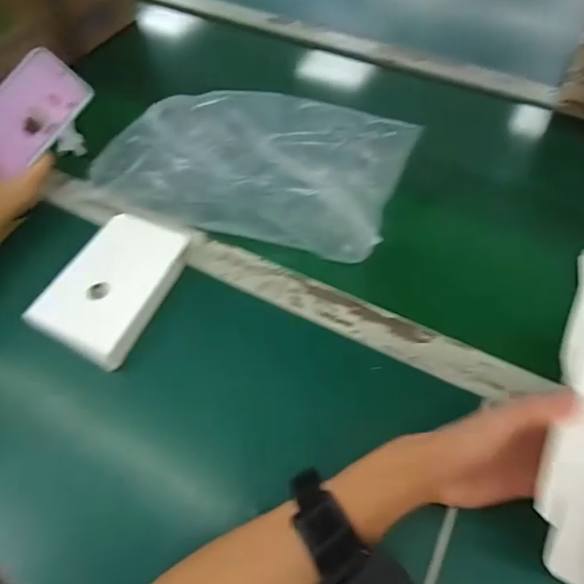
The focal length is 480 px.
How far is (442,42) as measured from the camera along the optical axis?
1.571 meters

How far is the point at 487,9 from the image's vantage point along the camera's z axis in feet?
4.634

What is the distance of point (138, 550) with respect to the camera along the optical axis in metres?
0.780

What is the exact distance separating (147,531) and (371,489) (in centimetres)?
55.2

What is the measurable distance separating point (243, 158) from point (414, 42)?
1.454 m

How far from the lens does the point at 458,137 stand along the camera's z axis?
2.875 feet

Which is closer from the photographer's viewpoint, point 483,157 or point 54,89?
point 54,89

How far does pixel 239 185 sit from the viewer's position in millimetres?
509

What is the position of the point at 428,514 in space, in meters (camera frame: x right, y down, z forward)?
(0.112, 0.179, 0.399)

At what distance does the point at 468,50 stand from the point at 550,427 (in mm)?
1606

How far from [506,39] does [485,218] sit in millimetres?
1165

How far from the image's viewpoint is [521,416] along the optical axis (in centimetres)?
31.8

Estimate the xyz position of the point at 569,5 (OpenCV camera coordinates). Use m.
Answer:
(0.790, -0.817, 1.275)

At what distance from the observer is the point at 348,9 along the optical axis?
159.1cm

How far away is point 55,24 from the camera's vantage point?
26.59 inches

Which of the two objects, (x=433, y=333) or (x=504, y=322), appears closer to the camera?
(x=433, y=333)

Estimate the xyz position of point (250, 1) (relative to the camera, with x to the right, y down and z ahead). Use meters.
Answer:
(-0.144, -1.017, 1.612)

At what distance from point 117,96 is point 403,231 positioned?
20.60 inches

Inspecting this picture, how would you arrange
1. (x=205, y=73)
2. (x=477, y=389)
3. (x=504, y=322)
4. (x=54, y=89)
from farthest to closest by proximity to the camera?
(x=205, y=73), (x=504, y=322), (x=54, y=89), (x=477, y=389)

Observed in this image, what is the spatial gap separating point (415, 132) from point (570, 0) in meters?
1.200

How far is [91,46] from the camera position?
72.4 centimetres

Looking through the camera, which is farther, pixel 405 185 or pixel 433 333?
pixel 405 185

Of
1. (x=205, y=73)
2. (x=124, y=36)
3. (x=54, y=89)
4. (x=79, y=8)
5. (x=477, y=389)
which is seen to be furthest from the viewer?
(x=205, y=73)
